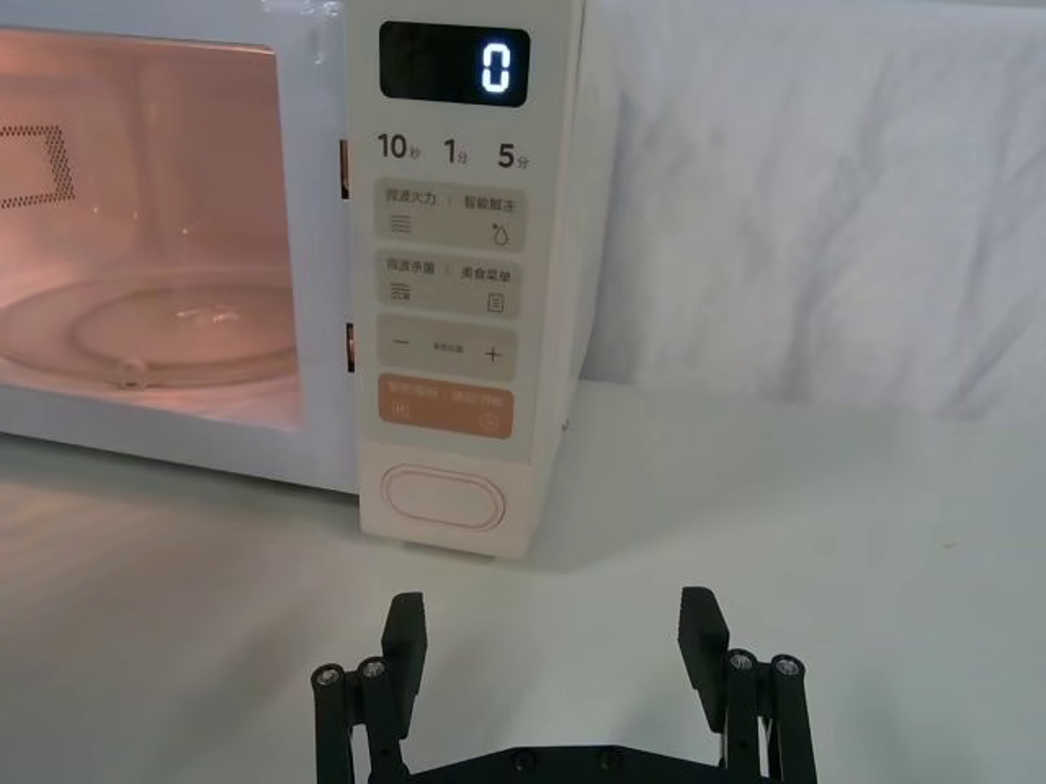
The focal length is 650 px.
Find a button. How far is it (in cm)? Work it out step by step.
Pixel: (440, 500)
Edges: (382, 488), (504, 506)
Span in pixels = sqrt((504 - 382)^2 + (506 - 488)^2) = 123 px
Real span ≈ 5.7 cm
Depth = focal length * real span / span in pixels = 650 * 5.7 / 123 = 30.1 cm
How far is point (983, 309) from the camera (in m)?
0.546
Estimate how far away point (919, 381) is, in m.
0.578
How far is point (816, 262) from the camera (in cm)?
55.4
